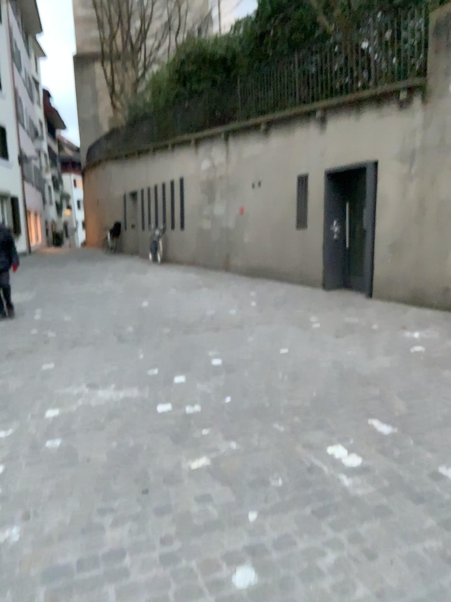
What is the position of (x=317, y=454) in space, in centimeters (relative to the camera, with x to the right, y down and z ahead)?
(50, 86, 270)

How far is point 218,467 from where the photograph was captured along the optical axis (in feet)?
8.64

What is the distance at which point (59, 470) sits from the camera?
108 inches

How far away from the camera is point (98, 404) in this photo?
3.71 metres

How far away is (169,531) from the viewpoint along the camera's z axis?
2.09 m

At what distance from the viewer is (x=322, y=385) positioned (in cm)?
380

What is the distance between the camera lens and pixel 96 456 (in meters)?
2.88

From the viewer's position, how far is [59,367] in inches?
188

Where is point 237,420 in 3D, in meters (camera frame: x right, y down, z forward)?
(0.08, 0.82, 3.24)

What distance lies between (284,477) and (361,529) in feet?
1.72

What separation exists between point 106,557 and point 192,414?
1503 millimetres

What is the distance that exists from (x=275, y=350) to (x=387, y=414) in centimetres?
170

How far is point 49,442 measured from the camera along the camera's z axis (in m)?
3.13

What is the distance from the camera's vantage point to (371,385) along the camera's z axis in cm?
372

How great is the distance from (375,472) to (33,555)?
159 cm

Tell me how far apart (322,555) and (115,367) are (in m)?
3.10

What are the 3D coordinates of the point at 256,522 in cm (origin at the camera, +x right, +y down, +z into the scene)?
(13, 96, 212)
